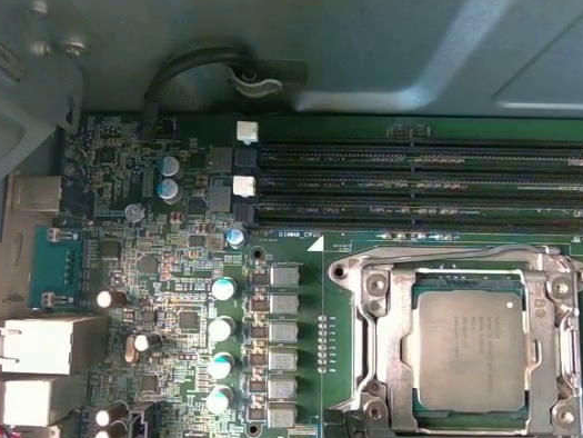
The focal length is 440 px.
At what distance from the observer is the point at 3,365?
0.453 feet

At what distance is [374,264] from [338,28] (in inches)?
3.30

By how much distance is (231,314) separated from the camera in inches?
6.63

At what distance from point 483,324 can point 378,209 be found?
0.057m

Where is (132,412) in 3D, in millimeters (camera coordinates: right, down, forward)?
(-56, 68, 153)

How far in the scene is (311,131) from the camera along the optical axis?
178mm

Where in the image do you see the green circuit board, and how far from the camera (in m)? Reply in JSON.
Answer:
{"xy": [153, 294], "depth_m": 0.170}

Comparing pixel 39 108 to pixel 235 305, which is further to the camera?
pixel 235 305

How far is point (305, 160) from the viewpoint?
0.175m

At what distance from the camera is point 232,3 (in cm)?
11.8

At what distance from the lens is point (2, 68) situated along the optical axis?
10.5cm

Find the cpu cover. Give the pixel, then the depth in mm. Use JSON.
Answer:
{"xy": [471, 344], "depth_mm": 159}

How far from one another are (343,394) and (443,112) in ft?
0.383

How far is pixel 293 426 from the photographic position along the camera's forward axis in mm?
157

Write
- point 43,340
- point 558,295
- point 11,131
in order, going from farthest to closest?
point 558,295
point 43,340
point 11,131

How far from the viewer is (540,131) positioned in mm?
177

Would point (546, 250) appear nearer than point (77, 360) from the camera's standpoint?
No

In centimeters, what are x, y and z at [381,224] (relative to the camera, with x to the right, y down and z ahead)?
(3.5, 0.2, 17.2)

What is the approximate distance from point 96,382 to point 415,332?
12.2 cm
